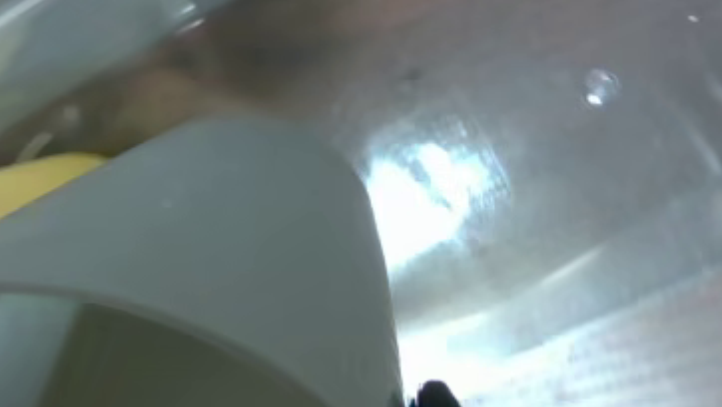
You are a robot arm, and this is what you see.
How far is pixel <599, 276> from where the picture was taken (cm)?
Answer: 22.3 cm
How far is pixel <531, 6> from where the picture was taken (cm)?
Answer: 19.8 cm
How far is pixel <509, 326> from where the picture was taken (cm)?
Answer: 23.1 cm
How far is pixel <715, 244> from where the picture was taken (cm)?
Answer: 21.8 cm
